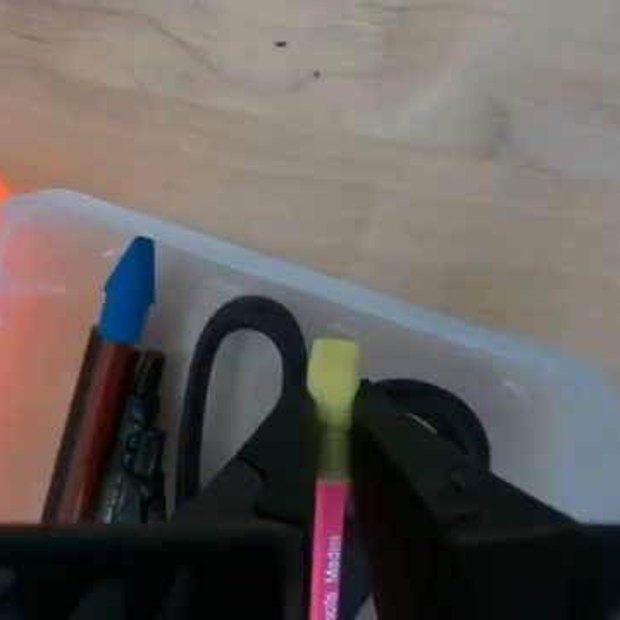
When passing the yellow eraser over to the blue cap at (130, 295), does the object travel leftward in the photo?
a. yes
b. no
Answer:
a
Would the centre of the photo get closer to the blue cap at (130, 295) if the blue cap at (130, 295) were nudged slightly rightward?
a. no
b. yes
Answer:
b
